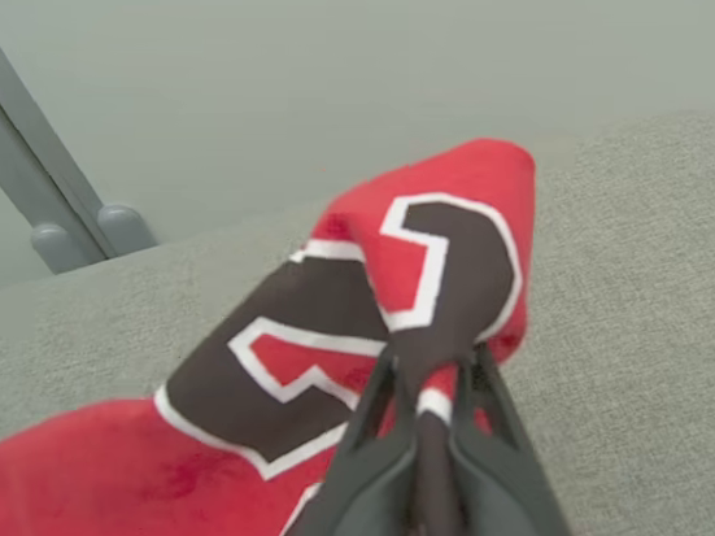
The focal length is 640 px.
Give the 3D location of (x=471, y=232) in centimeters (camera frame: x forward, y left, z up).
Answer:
(10.0, -1.8, 0.5)

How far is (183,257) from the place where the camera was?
1.138ft

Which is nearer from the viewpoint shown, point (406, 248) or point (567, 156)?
point (406, 248)

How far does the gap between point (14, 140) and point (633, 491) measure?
0.600m

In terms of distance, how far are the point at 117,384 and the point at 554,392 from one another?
0.180 metres

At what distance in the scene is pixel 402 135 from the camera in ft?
2.073

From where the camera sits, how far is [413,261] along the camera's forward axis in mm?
96

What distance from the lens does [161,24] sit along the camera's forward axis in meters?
0.545

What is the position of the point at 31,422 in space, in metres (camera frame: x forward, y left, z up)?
(0.270, 0.133, -0.064)

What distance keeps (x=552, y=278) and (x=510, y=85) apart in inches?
15.33

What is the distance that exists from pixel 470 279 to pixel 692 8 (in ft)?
2.009

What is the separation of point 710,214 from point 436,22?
0.353m

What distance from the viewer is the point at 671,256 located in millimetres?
264

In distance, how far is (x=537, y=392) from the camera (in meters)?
0.226

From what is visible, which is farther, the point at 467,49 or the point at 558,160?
the point at 467,49

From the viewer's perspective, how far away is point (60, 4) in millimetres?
529

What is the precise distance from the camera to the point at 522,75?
1.976ft

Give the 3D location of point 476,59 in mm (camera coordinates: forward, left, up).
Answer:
(588, -111, 191)

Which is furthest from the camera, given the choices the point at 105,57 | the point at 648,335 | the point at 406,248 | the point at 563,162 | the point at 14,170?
the point at 14,170

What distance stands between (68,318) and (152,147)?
1.065ft

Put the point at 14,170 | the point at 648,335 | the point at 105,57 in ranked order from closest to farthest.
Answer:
1. the point at 648,335
2. the point at 105,57
3. the point at 14,170

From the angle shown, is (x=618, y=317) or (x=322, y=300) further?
(x=618, y=317)

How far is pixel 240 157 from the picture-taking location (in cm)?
63.2
